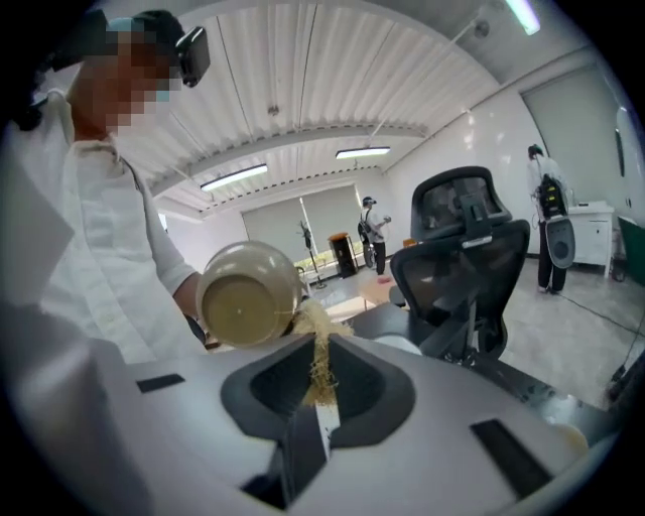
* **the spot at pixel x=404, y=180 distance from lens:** 3.51 m
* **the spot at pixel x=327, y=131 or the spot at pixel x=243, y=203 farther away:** the spot at pixel x=243, y=203
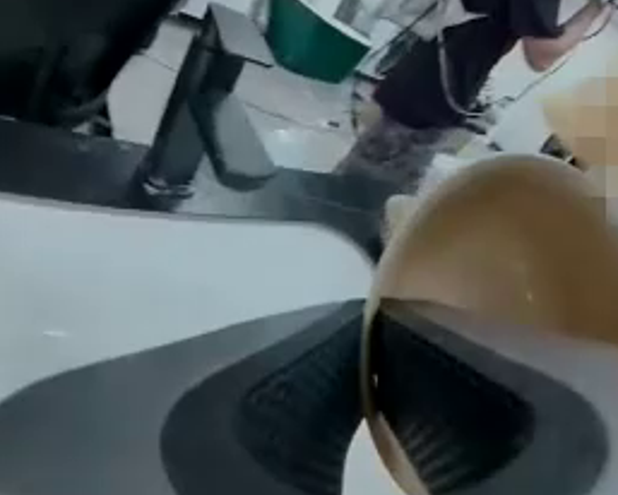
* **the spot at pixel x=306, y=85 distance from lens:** 2.89 m
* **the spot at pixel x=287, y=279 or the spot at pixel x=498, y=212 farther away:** the spot at pixel x=287, y=279
